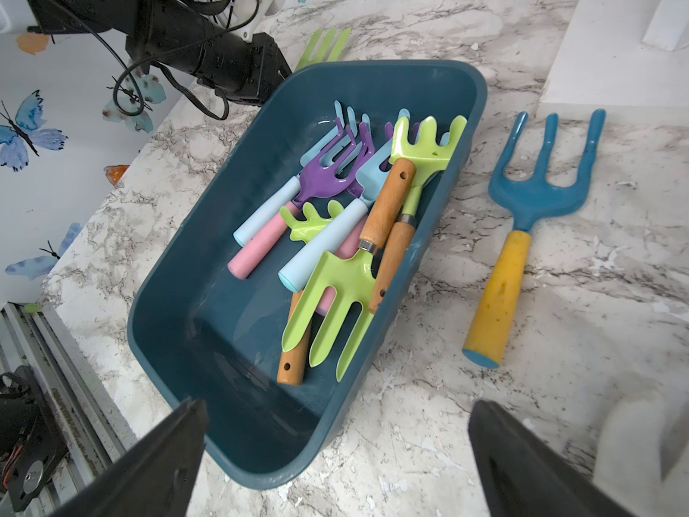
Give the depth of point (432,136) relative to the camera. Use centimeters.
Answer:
~28.3 cm
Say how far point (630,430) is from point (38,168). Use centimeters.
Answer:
~85.2 cm
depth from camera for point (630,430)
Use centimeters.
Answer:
~17.4 cm
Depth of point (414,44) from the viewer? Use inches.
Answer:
~15.9 in
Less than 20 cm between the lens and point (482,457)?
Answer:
yes
